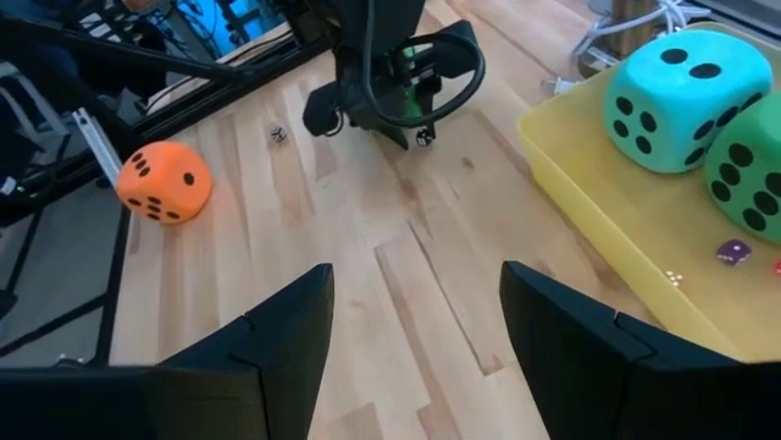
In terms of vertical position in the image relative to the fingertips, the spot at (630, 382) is further down.
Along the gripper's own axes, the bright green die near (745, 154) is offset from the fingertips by 22.2cm right, 0.5cm up and 16.1cm forward.
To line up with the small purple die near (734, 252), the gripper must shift right.
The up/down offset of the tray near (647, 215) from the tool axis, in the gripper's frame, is 5.5cm down.
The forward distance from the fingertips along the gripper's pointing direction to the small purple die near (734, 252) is 15.7cm.
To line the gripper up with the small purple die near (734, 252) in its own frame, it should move 23.2cm right and 6.3cm down.
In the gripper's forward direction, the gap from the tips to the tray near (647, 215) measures 20.9cm.
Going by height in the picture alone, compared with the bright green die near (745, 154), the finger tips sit lower.
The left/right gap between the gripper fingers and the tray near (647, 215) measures 20.1cm right.
